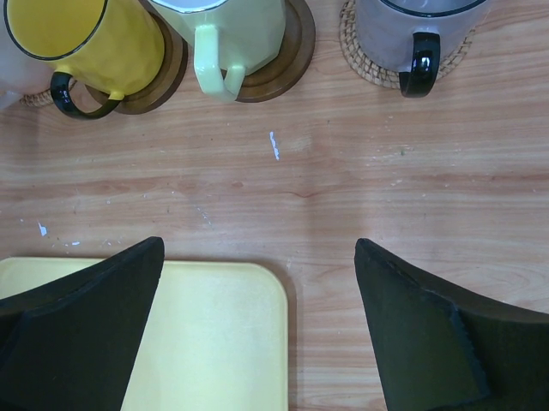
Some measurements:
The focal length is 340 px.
(1) The woven coaster at pixel x=366, y=68 sideways from the fingers: how far? (Unit: centimetres)
Solution: right: 8.5
(2) On which side, left or right, of the fingers is the dark brown coaster at pixel x=155, y=94?
Solution: left
(3) I'd like the distance from the camera to the woven coaster at pixel x=366, y=68. (Unit: centimetres) Digits only.
Solution: 27.7
